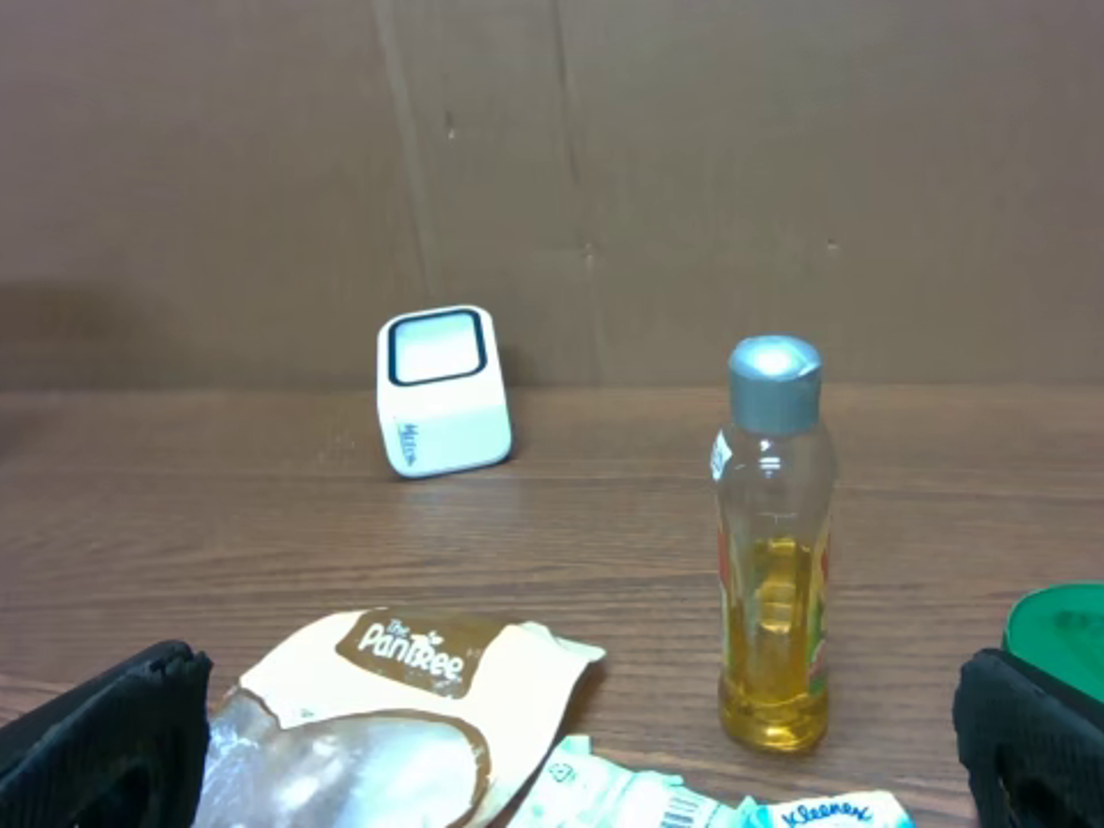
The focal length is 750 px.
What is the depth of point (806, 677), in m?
0.28
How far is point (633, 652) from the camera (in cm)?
35.9
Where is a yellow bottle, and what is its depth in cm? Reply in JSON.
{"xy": [773, 461], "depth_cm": 25.2}
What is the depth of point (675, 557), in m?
0.42
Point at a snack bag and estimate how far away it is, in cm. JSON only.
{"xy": [385, 725], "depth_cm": 30.5}
